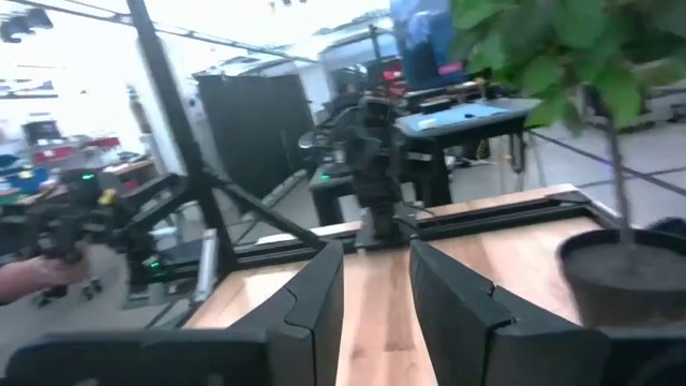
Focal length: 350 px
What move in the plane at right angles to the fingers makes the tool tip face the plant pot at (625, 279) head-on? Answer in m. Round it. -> Right 0.26 metres, down 0.13 metres
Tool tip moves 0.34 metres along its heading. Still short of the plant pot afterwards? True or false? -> False
